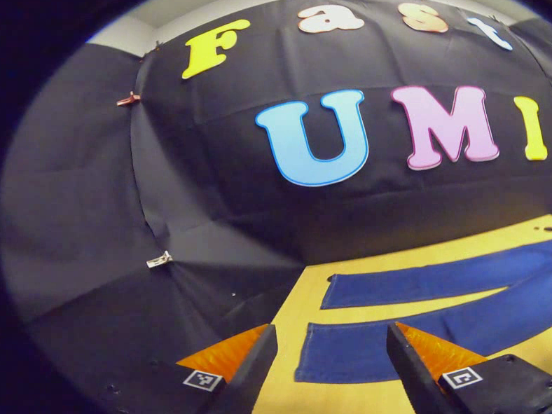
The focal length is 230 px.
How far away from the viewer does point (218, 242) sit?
32.58 inches

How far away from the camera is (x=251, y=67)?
0.63 metres

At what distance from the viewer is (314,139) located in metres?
0.65

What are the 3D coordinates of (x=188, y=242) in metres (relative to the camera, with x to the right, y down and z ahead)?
(-0.345, 0.147, 0.820)

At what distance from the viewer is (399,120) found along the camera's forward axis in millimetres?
561

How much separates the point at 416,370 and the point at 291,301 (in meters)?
0.59

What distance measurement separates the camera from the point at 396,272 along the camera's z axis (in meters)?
0.57

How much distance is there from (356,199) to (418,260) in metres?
0.31

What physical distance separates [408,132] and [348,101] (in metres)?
0.21

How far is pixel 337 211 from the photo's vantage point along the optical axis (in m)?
0.70

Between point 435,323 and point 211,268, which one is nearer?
point 435,323

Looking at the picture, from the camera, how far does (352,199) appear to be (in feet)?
2.21

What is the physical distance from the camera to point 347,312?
1.506ft

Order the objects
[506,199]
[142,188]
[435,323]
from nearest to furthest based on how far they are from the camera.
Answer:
[435,323]
[506,199]
[142,188]

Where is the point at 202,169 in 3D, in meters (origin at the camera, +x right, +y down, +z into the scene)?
(-0.275, -0.154, 0.784)

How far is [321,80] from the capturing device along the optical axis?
592mm

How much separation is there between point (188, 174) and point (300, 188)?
1.418 feet

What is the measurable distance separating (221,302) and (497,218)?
44.91 inches

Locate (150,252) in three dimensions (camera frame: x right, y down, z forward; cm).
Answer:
(-48.7, 17.5, 74.0)

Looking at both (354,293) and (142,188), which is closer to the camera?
(354,293)

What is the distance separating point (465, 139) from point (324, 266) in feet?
2.35

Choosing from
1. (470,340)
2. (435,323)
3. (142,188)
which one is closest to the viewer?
(470,340)

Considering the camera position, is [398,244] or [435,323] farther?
[398,244]
